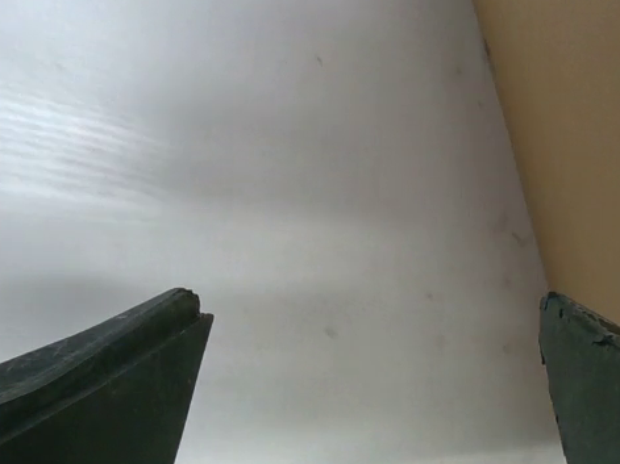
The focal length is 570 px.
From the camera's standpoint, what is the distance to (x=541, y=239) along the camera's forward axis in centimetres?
37.6

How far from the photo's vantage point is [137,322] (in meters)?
0.118

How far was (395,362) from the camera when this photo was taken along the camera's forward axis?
13.60 inches

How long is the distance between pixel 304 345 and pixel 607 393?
23.7cm

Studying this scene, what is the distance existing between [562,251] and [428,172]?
0.100 metres

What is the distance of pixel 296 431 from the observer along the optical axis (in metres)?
0.324

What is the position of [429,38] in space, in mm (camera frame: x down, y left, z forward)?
(-119, -74, 344)

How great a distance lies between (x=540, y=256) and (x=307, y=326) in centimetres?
17.9

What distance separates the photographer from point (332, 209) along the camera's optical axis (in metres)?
0.324

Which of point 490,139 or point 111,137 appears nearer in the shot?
point 111,137

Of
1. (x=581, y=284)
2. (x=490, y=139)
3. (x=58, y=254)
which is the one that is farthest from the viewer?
(x=490, y=139)

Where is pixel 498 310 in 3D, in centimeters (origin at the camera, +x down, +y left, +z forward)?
(5.4, -12.9, 37.6)

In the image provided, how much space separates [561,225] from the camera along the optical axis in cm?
33.7

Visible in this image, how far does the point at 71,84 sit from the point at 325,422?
0.719 feet

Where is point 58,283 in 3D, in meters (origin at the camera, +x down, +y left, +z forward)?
(0.023, 0.113, 0.276)

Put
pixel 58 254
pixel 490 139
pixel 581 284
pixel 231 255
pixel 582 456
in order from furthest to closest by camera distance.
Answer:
pixel 490 139 → pixel 581 284 → pixel 231 255 → pixel 58 254 → pixel 582 456

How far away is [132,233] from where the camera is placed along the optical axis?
0.286 meters

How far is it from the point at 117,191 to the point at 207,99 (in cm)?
6.3

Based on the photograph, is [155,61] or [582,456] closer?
[582,456]

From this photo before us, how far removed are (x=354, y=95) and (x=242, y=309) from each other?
0.443 feet

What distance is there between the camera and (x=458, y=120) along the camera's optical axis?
0.354m

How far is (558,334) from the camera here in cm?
12.5

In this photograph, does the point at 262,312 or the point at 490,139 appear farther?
the point at 490,139
